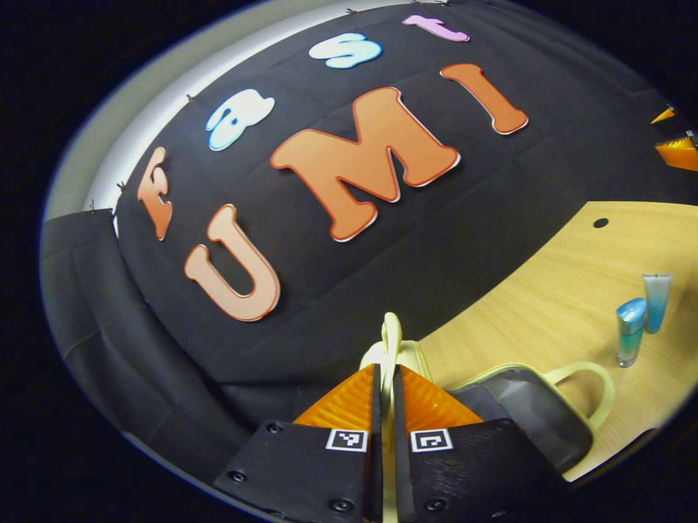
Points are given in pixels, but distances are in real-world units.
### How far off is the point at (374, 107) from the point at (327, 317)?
Around 65.0 cm

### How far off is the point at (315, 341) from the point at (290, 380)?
Around 21.4 cm

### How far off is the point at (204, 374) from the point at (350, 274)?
Around 67.5 cm

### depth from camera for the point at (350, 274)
Around 58.8 cm

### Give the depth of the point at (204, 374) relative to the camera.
Around 62.0 cm

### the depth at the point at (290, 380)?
Around 66.1 cm

